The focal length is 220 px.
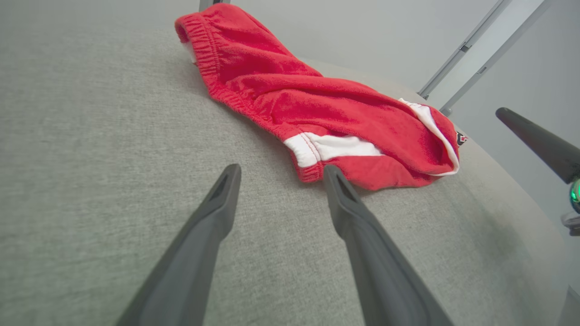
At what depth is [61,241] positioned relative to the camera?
9.1 cm

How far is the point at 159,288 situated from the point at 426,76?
122.4 centimetres

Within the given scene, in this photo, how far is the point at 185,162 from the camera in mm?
139

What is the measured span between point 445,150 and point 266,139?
189mm

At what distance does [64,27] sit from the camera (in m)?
0.195

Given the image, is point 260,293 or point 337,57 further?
point 337,57

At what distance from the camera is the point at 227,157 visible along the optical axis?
0.154 m

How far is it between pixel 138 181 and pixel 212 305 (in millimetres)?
75

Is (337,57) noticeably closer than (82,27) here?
No

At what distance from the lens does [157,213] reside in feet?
0.373

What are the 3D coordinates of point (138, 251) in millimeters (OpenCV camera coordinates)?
(-69, 44, 100)

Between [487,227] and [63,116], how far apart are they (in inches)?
15.06

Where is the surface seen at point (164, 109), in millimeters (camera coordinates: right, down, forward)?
(-91, -35, 163)

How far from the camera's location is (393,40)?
0.792 metres

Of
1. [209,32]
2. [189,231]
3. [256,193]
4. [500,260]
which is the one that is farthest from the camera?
[500,260]

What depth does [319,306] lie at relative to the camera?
0.116m

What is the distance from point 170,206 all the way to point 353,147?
0.415 ft

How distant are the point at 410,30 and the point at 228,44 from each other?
0.862 metres

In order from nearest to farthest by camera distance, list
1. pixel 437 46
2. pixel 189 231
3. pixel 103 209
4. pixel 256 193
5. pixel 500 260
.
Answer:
pixel 189 231 → pixel 103 209 → pixel 256 193 → pixel 500 260 → pixel 437 46

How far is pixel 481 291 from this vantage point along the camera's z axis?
0.549 ft

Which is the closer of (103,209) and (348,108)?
(103,209)

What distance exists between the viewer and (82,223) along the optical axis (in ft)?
0.323

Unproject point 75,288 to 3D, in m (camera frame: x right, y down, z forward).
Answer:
(-0.085, 0.053, 0.084)
